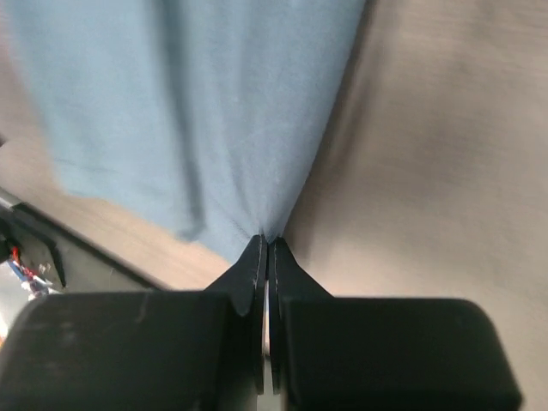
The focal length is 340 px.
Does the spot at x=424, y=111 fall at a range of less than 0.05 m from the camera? No.
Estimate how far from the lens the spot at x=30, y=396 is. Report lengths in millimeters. 29 mm.
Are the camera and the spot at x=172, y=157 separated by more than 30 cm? No.
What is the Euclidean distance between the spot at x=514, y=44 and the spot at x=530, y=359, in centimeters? 12 cm.
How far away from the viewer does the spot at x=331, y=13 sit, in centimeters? 11 cm.
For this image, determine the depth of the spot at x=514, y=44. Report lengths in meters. 0.09 m.
